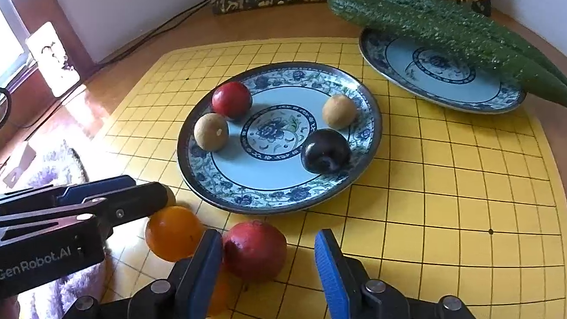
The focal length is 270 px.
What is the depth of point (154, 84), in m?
0.298
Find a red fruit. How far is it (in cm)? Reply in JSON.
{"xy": [253, 247], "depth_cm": 11.9}
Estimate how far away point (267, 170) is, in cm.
17.4
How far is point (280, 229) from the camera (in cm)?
15.1
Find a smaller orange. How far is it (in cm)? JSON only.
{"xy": [174, 231], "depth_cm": 13.4}
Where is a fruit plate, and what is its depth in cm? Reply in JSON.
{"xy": [258, 175], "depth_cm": 17.3}
